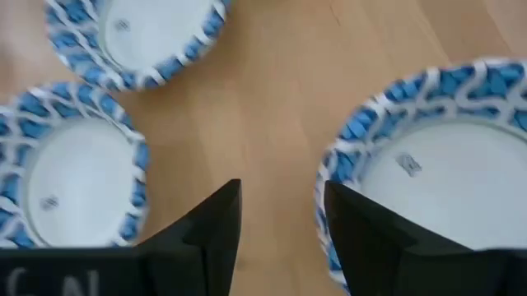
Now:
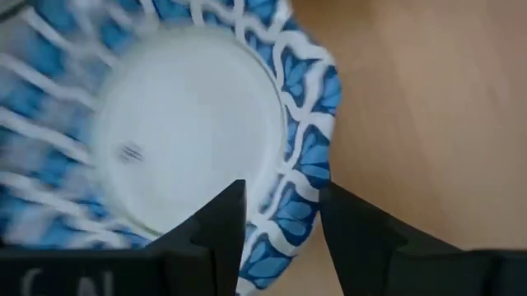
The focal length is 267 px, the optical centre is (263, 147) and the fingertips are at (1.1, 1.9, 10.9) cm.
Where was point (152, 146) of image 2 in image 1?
[66, 194]
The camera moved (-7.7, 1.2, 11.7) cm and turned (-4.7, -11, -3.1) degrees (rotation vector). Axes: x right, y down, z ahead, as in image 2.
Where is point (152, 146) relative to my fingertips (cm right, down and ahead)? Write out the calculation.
In image 1: (66, 194)
Lens distortion: too large to triangulate
Estimated depth ≈ 15.5 cm
Right of the camera = (x − centre x) × depth / focal length = (152 − 263) × 15.5 / 267 = -6.4 cm
Down from the camera = (y − centre y) × depth / focal length = (146 − 147) × 15.5 / 267 = -0.1 cm
Offset = (right, down, depth) − fingertips = (-6.4, -0.1, 15.5) − (1.1, 1.9, 10.9) = (-7.5, -2.0, 4.6) cm
Between the fingers? no
